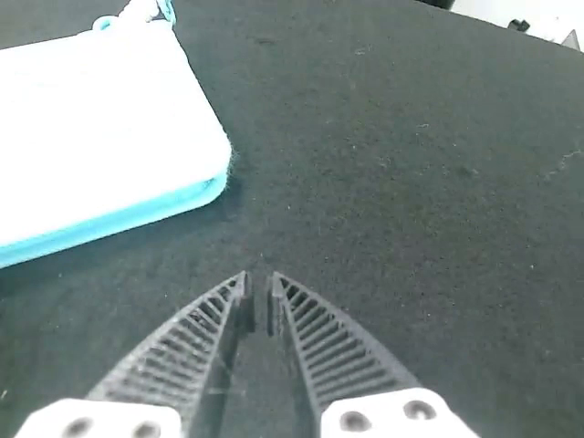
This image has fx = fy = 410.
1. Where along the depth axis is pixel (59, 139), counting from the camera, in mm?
226 millimeters.
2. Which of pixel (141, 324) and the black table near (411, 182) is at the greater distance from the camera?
The black table near (411, 182).
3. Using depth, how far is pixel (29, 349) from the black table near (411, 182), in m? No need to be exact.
0.21 meters.
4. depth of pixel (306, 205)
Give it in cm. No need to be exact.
23 centimeters.
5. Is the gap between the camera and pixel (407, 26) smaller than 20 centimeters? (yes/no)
No.
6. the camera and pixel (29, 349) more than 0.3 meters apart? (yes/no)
No.
